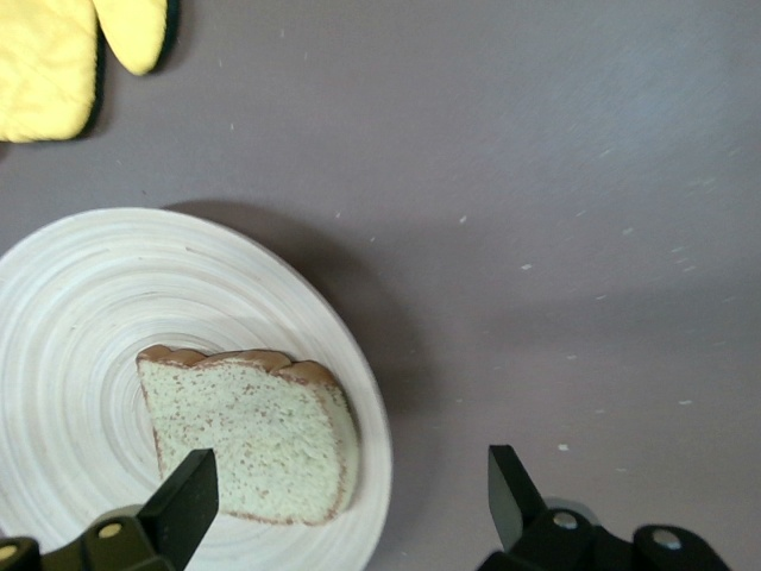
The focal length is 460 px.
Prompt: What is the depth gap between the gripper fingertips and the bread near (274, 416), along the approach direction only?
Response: Around 10.8 cm to go.

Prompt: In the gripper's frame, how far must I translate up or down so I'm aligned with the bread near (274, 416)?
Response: It's 3.0 cm down in the gripper's frame.

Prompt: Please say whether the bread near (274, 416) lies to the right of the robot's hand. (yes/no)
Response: no

